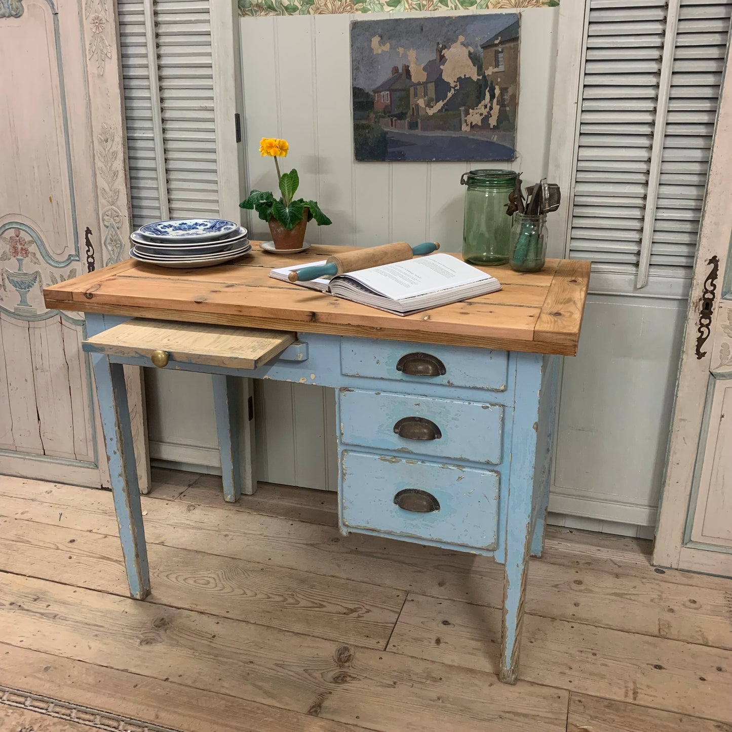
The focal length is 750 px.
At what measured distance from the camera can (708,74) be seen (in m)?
1.91

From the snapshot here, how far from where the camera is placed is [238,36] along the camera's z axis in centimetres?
225

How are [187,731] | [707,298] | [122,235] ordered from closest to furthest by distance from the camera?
[187,731], [707,298], [122,235]

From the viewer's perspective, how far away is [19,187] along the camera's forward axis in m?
2.50

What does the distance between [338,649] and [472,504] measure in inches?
22.5

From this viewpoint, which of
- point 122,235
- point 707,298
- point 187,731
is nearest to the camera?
point 187,731

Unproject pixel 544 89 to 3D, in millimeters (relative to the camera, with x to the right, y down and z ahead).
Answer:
(494, -764, 2062)

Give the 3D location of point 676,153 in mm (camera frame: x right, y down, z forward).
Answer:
(826, -566, 1991)

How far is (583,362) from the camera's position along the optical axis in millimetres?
2244

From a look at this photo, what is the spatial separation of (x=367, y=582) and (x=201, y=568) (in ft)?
1.66

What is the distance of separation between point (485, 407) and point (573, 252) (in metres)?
0.77

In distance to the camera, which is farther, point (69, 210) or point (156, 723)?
point (69, 210)

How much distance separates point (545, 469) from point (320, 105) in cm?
127

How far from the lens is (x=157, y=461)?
2.88 meters

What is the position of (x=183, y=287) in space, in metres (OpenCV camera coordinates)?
(-0.45, -0.19, 1.85)

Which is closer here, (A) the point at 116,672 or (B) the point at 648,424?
(A) the point at 116,672

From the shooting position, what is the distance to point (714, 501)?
218 cm

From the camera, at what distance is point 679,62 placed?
192 cm

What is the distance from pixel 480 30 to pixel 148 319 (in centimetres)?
119

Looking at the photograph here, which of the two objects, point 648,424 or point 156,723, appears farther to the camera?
point 648,424

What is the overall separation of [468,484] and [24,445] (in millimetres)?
1889

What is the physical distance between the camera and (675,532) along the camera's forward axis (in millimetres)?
2219

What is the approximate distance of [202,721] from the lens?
1.70 m
